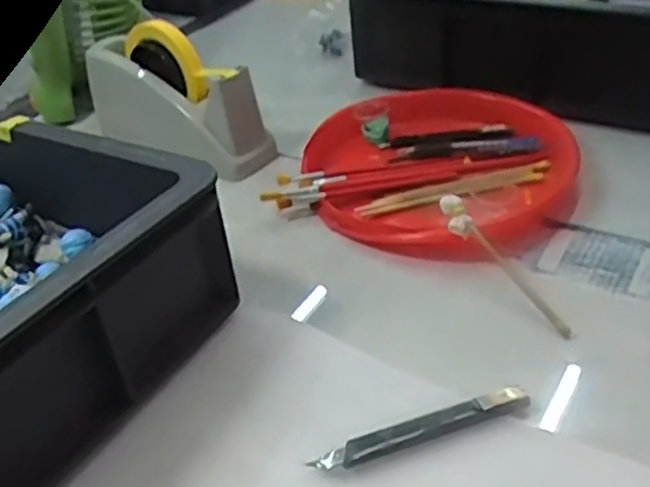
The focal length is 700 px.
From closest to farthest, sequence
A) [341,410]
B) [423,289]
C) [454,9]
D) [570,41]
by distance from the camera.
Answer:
[341,410], [423,289], [570,41], [454,9]

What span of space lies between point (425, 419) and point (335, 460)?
0.059 meters

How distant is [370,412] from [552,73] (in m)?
0.583

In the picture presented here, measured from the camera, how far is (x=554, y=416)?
0.424 metres

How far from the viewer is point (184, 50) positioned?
0.724 meters

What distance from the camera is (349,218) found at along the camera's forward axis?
620 millimetres

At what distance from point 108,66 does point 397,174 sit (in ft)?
1.151

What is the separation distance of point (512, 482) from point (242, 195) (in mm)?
397

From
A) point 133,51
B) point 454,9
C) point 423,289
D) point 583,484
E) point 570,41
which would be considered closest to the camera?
point 583,484

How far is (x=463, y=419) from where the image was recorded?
0.422 metres

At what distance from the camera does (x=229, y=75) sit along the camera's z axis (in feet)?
2.327

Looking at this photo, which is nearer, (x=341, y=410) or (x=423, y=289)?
(x=341, y=410)

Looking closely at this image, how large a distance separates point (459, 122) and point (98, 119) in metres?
0.417

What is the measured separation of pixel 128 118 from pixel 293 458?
49.8cm

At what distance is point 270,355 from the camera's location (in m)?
0.487

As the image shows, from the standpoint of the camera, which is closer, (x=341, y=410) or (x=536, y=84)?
(x=341, y=410)

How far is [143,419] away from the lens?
0.460 metres

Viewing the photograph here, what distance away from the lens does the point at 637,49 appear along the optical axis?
73.6 cm

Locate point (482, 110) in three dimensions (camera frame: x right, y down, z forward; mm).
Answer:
(174, -146, 773)

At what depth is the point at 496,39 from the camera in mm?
905

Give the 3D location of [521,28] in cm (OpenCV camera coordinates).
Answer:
(24.1, -26.4, 86.0)

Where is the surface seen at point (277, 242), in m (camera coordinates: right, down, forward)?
(-0.042, -0.001, 0.623)
